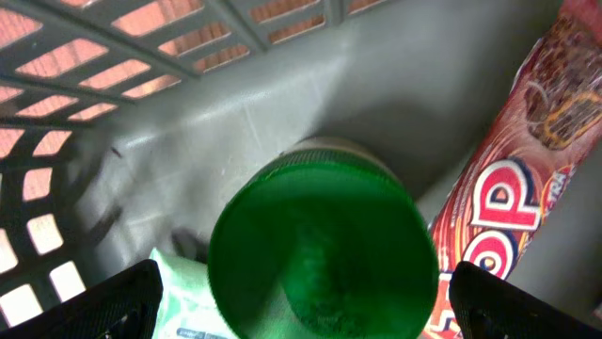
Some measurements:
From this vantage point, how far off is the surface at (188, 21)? The depth is 9.8 cm.
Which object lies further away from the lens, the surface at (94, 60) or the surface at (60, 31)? The surface at (94, 60) lies farther out.
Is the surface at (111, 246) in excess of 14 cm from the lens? yep
